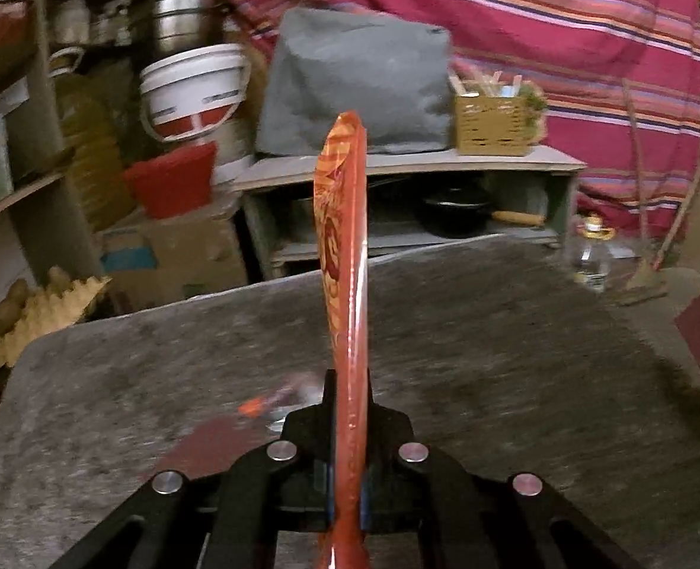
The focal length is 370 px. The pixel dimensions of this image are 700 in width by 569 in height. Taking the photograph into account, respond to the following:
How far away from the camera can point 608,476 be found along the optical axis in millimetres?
176

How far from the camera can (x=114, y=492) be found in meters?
0.21

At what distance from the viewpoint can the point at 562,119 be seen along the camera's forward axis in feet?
3.22

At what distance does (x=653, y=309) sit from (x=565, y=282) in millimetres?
1100

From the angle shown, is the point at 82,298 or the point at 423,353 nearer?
the point at 423,353

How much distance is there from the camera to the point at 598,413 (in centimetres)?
22.1

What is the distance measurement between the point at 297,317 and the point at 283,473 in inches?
12.05

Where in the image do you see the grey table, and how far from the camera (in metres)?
(495, 387), 0.266 metres

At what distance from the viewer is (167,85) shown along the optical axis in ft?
2.44

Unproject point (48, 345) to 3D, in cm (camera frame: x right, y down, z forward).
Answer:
(-40.6, 8.0, 36.4)

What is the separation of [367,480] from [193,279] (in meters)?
0.71

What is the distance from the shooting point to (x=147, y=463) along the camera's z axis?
0.767 feet

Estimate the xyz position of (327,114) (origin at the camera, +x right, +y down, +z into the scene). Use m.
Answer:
(-0.051, -0.392, 0.782)

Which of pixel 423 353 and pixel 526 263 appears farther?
pixel 526 263

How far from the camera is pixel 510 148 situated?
70.1 centimetres

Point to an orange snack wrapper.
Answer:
(342, 281)

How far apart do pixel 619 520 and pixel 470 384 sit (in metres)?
0.16

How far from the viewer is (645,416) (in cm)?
20.4

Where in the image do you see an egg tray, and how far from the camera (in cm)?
[44, 304], 61.5 cm

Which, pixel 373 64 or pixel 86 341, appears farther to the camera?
pixel 373 64
